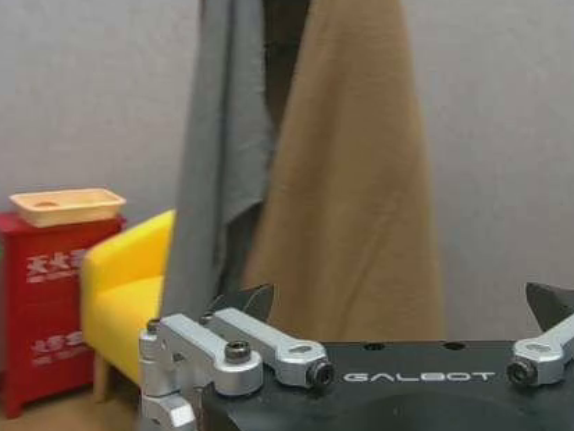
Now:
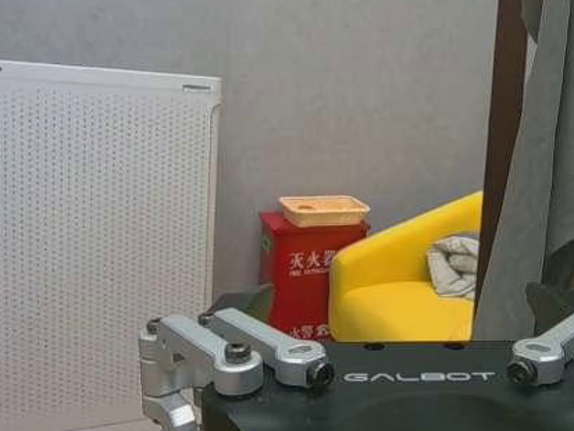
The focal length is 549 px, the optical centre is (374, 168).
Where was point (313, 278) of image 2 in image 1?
[59, 283]
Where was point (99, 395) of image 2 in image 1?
out of view
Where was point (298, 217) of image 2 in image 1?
[36, 216]
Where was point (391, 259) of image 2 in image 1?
[149, 251]
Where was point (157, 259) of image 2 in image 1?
out of view
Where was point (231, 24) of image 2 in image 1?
out of view
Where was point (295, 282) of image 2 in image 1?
[36, 289]
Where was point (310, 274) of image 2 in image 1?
[55, 278]
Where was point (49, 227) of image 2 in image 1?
out of view
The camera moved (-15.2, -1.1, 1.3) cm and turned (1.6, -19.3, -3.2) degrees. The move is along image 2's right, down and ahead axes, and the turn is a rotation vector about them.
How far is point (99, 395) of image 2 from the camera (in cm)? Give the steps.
Match in image 1: out of view, so can't triangulate
Estimated depth ≈ 127.5 cm
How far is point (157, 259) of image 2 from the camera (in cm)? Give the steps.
Match in image 1: out of view, so can't triangulate
Estimated depth ≈ 129.2 cm
